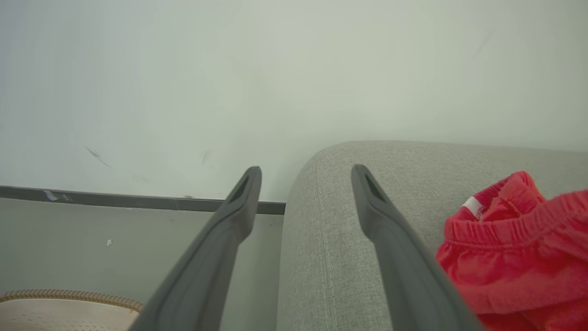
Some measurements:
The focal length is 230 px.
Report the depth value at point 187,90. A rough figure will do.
about 38 centimeters
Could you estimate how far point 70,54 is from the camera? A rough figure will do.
about 33 centimeters
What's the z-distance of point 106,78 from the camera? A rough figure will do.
about 36 centimeters
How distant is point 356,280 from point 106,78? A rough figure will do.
about 47 centimeters
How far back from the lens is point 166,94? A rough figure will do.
about 38 centimeters
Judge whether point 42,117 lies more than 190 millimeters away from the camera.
yes
